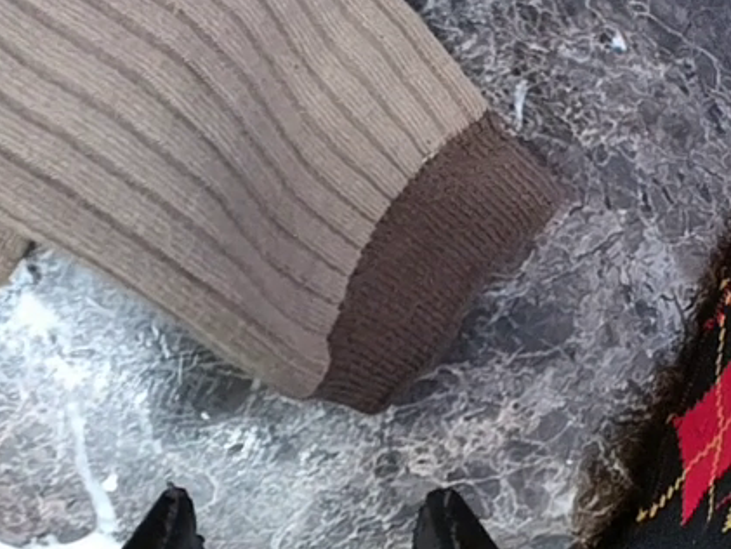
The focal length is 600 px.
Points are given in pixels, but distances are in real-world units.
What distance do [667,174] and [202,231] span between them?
0.373 feet

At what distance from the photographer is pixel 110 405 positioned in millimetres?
123

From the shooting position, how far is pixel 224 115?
9.2cm

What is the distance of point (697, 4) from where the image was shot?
0.423 feet

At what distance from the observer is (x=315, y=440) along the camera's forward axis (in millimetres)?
133

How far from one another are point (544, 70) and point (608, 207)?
36 mm

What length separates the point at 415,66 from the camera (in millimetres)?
116

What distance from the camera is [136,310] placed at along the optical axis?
12.0cm

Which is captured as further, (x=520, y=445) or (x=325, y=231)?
(x=520, y=445)

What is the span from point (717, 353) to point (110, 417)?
6.13 inches

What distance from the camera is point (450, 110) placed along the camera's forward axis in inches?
4.76

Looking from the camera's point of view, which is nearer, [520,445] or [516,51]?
[516,51]

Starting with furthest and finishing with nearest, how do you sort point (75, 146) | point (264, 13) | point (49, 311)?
point (49, 311), point (264, 13), point (75, 146)

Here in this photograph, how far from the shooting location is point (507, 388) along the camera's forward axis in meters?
0.140

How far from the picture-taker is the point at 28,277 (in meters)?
0.114

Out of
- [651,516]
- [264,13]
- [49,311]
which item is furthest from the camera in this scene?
[651,516]

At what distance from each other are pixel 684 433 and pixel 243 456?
0.379 feet

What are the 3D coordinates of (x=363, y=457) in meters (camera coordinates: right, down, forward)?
(0.000, 0.043, 0.137)

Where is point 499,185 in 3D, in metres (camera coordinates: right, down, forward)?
(0.029, -0.019, 0.125)

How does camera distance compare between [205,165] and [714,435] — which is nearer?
[205,165]

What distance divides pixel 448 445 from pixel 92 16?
11.9cm

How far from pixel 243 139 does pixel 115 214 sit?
0.026 m

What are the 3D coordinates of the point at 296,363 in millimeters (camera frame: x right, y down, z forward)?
(-12, 16, 103)
